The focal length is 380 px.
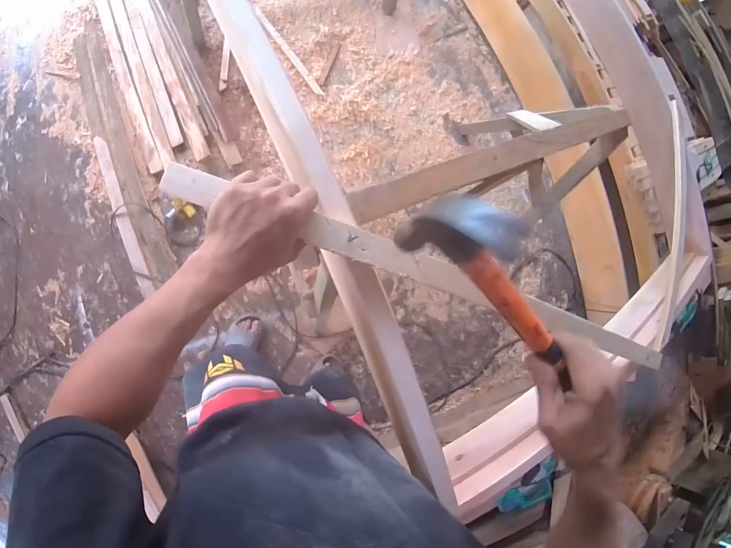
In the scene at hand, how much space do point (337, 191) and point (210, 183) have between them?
137 millimetres

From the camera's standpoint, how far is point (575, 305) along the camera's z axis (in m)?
1.776

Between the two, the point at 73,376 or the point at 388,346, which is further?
the point at 388,346

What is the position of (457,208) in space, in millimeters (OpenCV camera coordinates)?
(66, -45, 258)

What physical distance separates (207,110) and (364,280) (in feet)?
3.711

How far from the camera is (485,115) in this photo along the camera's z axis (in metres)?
1.622

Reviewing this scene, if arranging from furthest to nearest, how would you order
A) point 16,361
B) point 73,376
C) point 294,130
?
point 16,361, point 294,130, point 73,376

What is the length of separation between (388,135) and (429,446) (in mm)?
1281

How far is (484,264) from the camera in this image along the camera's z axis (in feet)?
0.883

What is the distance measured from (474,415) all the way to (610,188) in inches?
51.55

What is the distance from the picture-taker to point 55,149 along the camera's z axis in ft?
3.521

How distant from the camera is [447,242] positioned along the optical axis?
0.890 ft

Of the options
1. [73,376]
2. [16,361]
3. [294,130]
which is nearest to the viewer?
[73,376]

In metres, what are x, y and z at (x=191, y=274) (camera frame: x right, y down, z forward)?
(-0.160, 0.002, 0.324)

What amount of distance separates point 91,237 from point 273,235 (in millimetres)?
1208

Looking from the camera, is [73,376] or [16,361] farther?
[16,361]

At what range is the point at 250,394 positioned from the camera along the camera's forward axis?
0.571 m

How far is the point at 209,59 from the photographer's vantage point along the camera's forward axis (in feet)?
4.177

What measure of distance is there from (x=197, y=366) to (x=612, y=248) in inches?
71.46

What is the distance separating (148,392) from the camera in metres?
0.285

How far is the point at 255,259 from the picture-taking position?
0.344 metres

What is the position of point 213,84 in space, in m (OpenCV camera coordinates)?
(-0.553, -0.722, 1.224)
